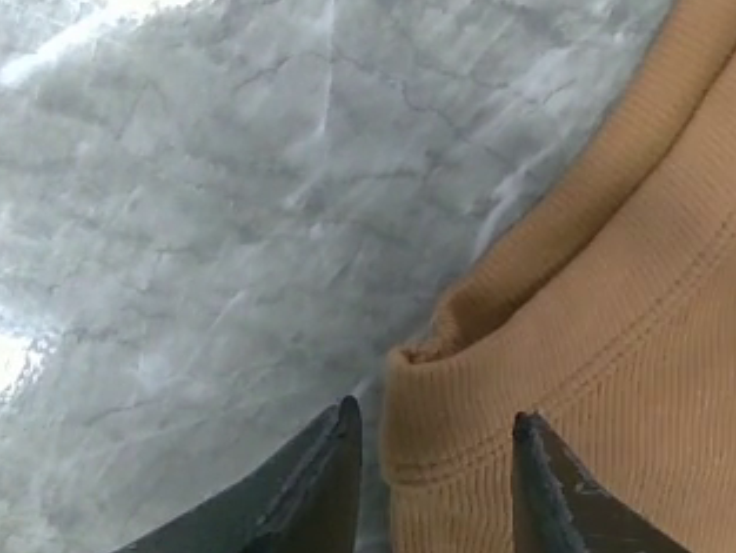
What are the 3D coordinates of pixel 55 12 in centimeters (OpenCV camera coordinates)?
(-4.8, -4.1, 15.2)

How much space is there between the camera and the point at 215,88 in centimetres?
15.8

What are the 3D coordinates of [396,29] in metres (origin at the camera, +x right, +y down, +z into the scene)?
(0.005, -0.042, 0.160)

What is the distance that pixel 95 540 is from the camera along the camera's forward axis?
16.9 centimetres

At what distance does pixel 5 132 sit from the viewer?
0.505 ft

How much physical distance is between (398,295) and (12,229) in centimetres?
6.5

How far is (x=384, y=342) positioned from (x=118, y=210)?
51 millimetres

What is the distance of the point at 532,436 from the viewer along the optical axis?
126 mm

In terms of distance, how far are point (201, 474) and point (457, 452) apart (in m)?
0.05

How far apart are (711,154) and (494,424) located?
0.07 meters

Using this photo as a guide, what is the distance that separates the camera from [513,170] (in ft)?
0.55

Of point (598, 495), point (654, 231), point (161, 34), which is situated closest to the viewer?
point (598, 495)

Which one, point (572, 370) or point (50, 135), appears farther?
point (572, 370)

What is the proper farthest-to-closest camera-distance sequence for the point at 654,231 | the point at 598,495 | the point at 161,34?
the point at 654,231, the point at 161,34, the point at 598,495

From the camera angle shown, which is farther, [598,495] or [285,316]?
[285,316]

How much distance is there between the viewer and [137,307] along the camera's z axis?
0.16 meters

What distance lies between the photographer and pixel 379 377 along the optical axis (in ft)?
0.57

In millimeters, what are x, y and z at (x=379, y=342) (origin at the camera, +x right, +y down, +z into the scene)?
(2, 12, 171)

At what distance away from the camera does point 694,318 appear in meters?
0.18

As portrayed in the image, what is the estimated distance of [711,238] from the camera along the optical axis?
0.582 ft

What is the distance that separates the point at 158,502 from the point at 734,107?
131 mm

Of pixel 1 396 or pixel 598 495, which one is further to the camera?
pixel 1 396
